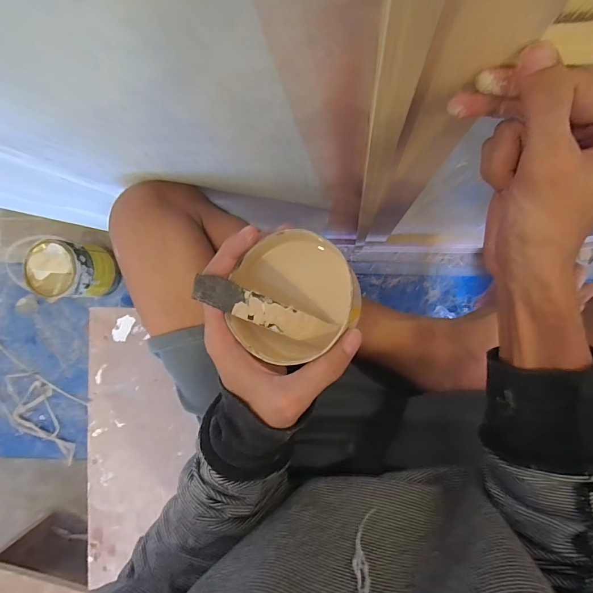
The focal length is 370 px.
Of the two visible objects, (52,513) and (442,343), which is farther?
(52,513)

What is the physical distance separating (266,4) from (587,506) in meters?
0.33

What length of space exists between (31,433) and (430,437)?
4.359ft

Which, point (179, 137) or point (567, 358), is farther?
point (179, 137)

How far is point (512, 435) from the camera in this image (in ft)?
0.83

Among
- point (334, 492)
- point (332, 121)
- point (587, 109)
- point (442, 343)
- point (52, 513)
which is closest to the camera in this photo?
point (587, 109)

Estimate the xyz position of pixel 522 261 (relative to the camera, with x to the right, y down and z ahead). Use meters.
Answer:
(0.126, -0.019, 0.207)

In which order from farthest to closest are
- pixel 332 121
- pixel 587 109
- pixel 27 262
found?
pixel 27 262
pixel 332 121
pixel 587 109

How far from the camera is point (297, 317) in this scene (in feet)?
0.82

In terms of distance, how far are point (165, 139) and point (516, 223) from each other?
0.28 metres

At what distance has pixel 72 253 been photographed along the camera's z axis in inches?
39.18

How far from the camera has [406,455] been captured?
1.242ft

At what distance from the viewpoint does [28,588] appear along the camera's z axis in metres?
0.97

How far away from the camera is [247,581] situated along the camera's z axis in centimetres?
23.8

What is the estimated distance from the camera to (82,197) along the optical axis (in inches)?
25.27

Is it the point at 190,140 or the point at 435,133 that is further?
the point at 190,140

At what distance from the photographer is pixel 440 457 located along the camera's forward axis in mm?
371

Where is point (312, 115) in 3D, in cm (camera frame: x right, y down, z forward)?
(1.1, -13.0, 26.7)

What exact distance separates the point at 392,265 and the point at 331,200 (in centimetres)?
56.0

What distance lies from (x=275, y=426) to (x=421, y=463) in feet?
0.68

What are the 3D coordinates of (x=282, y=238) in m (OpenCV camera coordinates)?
(-0.010, -0.038, 0.244)

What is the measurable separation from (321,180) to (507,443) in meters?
0.32

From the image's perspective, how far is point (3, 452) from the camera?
122.3 cm
